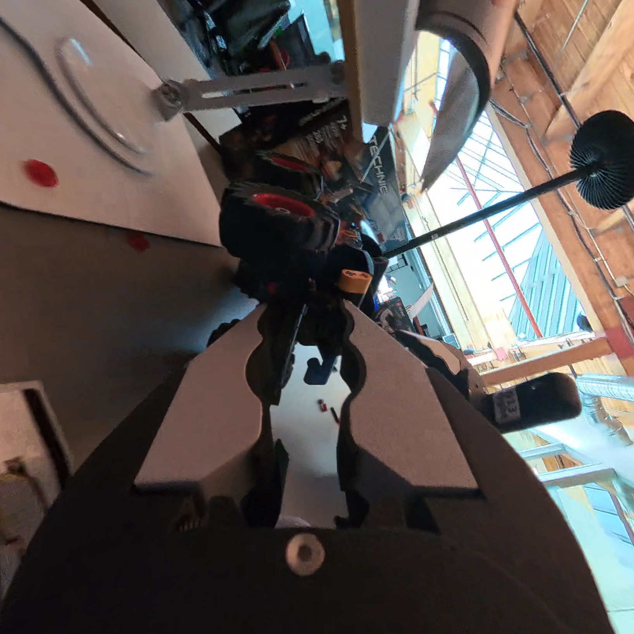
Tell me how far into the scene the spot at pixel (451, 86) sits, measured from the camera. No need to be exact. 0.23 meters
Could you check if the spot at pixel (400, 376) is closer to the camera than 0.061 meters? nope
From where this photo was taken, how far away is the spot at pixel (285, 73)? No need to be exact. 0.25 meters
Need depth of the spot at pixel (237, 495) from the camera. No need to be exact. 0.07 meters
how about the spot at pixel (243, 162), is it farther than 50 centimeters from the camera nope
